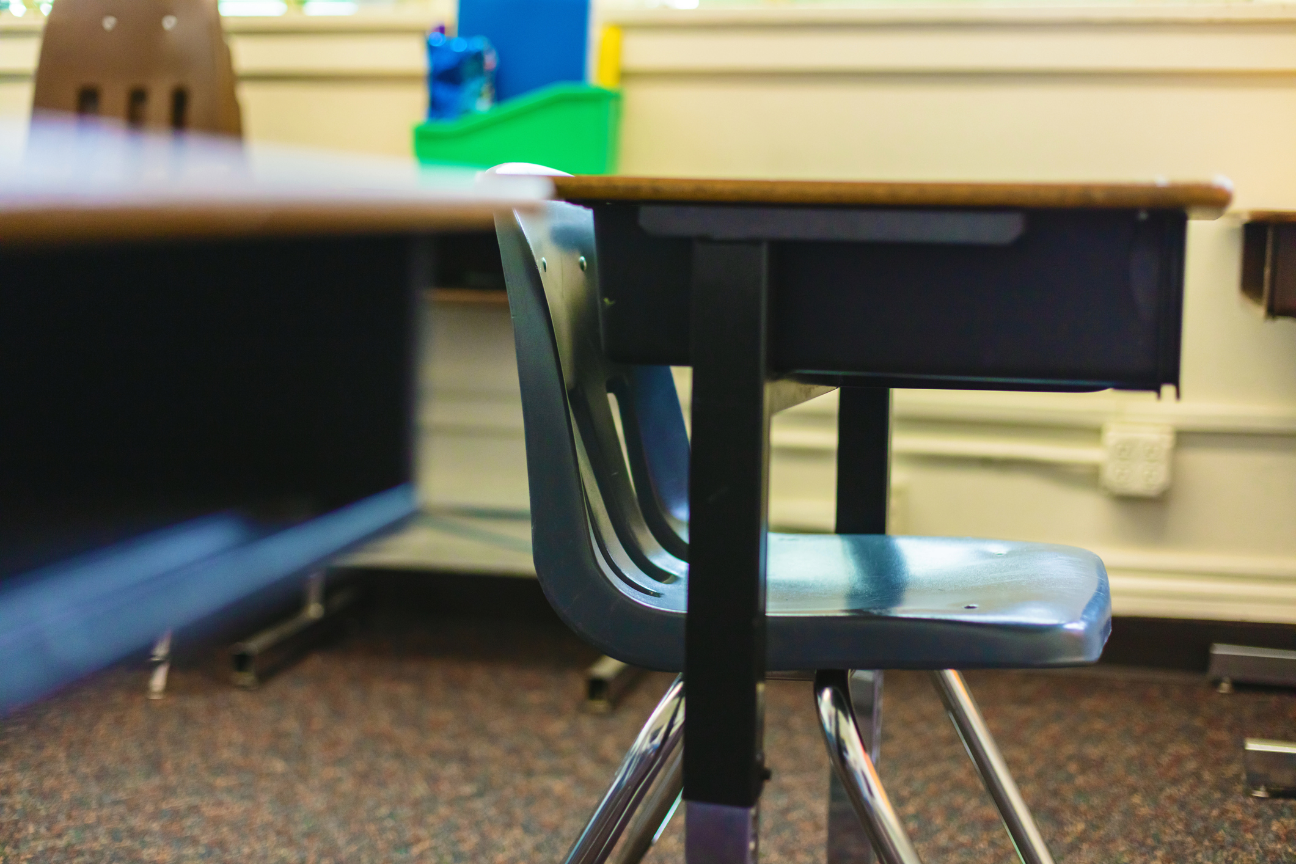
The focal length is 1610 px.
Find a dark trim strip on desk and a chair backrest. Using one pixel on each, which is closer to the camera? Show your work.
Dark trim strip on desk: at (833, 223), depth: about 103.1 cm
Chair backrest: at (586, 455), depth: about 124.0 cm
Depths: 103.1 < 124.0
Answer: dark trim strip on desk
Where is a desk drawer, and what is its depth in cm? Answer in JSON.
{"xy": [930, 302], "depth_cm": 104.8}
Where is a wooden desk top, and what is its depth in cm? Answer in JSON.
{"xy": [906, 196], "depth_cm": 100.1}
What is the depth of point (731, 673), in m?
1.06
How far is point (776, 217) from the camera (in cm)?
103.2
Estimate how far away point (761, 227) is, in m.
1.03
